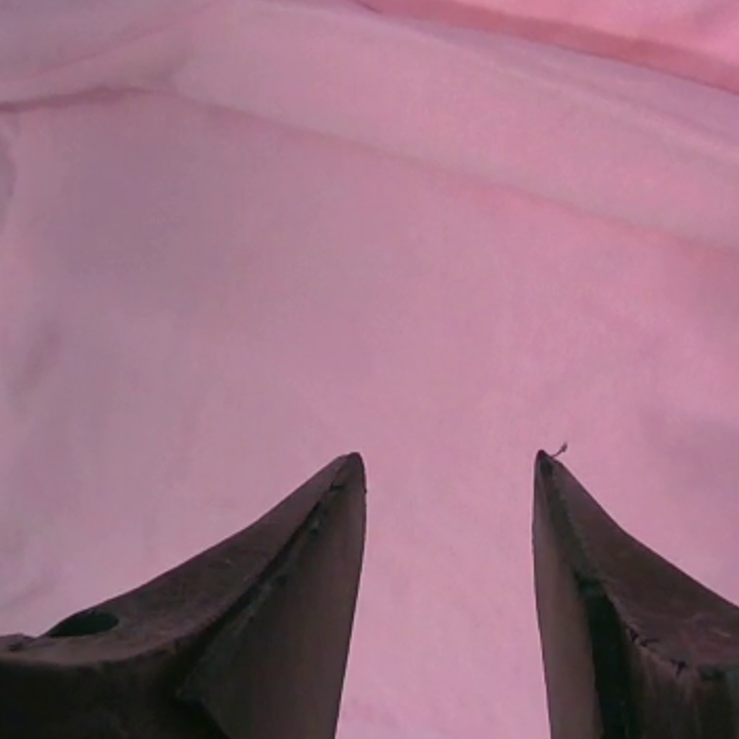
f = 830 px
the pink cloth @ (264, 227) horizontal offset from tool tip: Left 7 centimetres.
the pink cloth @ (264, 227) distance along gripper axis: 13 centimetres.
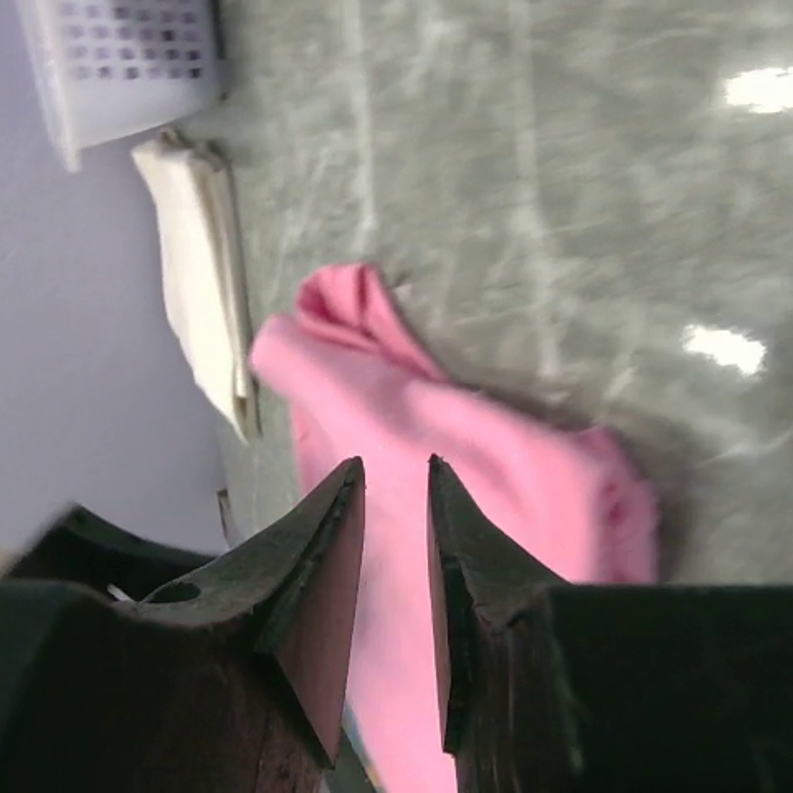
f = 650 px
the white basket @ (124, 66) horizontal offset from tool tip: Left 17 centimetres.
the white basket @ (124, 66) distance along gripper axis: 31 centimetres.
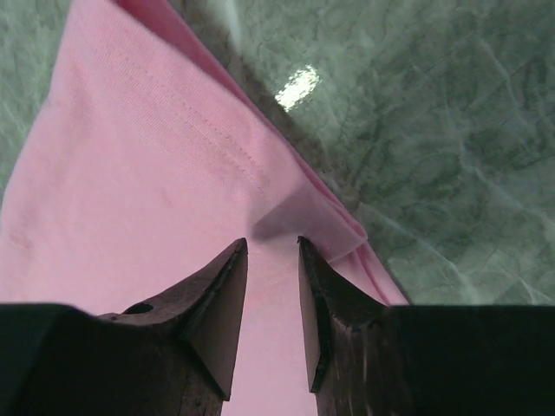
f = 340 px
the pink cloth @ (151, 165) horizontal offset from tool tip: Left 6 centimetres.
the pink cloth @ (151, 165) distance along gripper axis: 3 centimetres.
